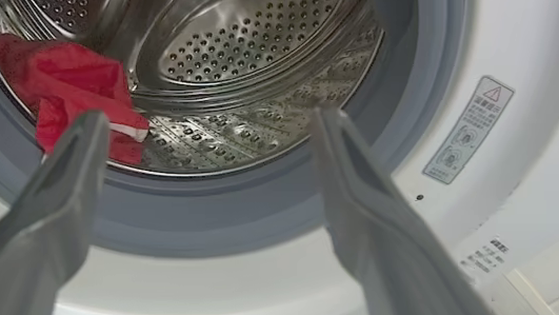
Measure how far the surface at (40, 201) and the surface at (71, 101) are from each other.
Around 0.363 m
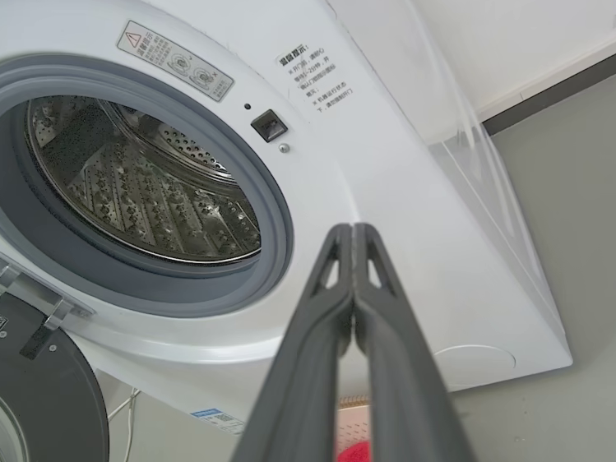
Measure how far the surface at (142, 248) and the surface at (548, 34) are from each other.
Around 0.844 m
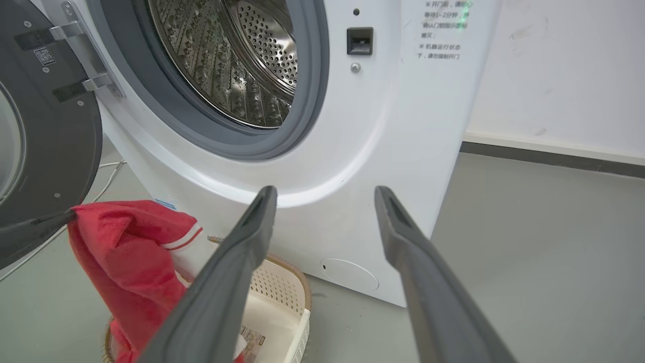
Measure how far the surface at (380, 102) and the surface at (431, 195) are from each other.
Around 0.118 m
